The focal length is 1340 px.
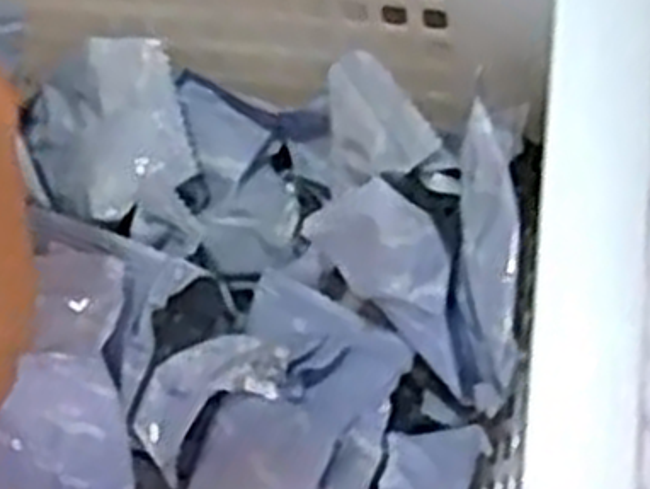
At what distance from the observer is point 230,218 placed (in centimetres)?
36.1

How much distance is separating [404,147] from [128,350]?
3.27 inches

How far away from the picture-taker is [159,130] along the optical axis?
35.6 cm

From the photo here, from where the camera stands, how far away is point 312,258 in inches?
14.27

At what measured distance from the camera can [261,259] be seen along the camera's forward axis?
0.37 m

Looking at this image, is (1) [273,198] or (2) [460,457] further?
(1) [273,198]

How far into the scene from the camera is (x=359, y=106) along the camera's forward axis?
13.34 inches

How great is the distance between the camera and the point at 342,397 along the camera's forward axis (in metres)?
0.34

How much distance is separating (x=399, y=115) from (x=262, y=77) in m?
0.06

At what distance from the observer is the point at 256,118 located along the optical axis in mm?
370

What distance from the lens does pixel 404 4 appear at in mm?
329

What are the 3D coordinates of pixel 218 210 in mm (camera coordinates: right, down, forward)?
(-28, -9, 362)

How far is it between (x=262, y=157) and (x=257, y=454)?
0.08 metres

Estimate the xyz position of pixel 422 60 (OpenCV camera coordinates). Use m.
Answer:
(0.025, -0.048, 0.348)

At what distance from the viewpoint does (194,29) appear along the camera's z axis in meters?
0.36

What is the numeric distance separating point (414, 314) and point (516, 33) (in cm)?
7.3

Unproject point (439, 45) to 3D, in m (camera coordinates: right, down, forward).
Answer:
(0.030, -0.051, 0.343)

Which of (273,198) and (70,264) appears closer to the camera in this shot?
(70,264)

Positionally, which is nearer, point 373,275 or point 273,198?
point 373,275

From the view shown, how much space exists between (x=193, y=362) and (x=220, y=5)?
3.60 inches
